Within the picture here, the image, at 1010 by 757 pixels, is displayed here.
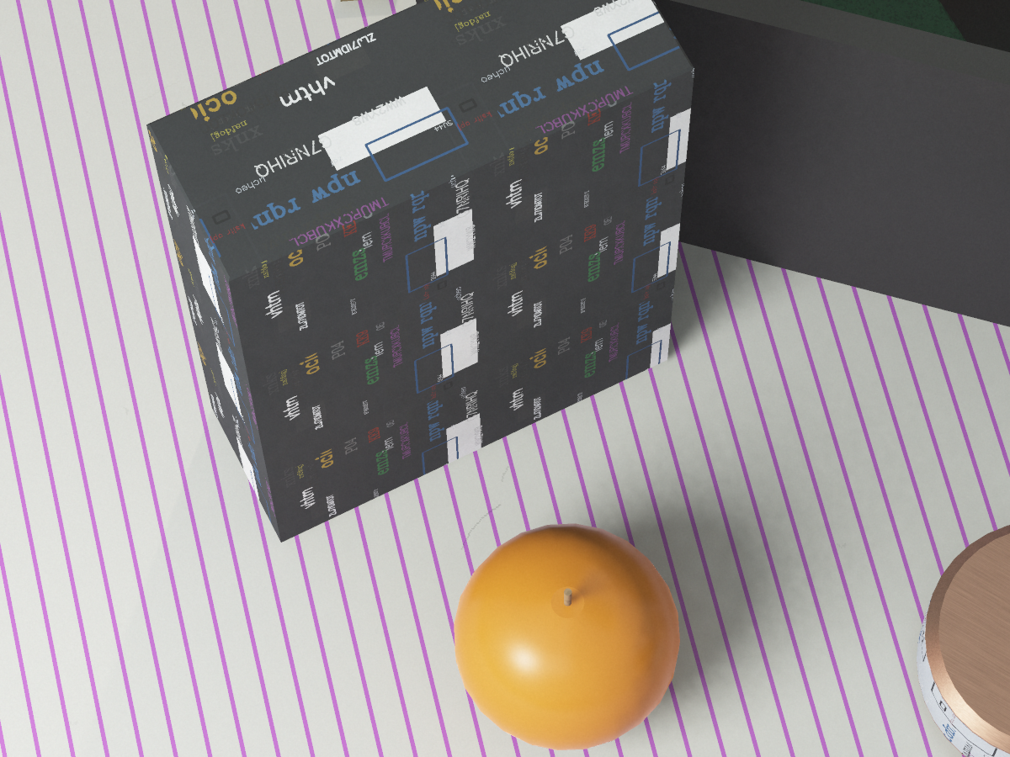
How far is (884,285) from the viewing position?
3.878 ft

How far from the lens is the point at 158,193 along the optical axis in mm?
1207

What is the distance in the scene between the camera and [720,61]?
1.07 meters

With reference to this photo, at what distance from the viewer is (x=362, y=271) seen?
3.252ft

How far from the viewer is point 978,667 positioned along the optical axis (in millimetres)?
1097

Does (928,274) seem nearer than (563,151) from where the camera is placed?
No

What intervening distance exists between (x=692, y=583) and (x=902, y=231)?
141 millimetres

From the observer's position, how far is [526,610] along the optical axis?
3.517 feet

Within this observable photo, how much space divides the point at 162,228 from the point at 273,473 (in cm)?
14.4

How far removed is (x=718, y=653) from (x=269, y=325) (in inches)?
9.07

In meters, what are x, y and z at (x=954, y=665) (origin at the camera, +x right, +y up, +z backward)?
(0.148, -0.095, -1.097)

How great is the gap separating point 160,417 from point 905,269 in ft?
0.87

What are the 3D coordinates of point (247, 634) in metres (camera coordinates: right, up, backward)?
(-0.088, -0.088, -1.140)

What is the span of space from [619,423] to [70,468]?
0.632ft

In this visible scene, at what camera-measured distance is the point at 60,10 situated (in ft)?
4.06

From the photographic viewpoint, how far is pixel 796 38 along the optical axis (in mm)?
1041

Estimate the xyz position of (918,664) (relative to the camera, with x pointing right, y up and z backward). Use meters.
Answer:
(0.140, -0.097, -1.125)

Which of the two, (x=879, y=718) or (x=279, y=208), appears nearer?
(x=279, y=208)

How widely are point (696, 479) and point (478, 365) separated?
106 mm

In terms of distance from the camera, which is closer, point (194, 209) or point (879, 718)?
point (194, 209)

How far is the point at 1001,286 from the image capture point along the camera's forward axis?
115.6 centimetres
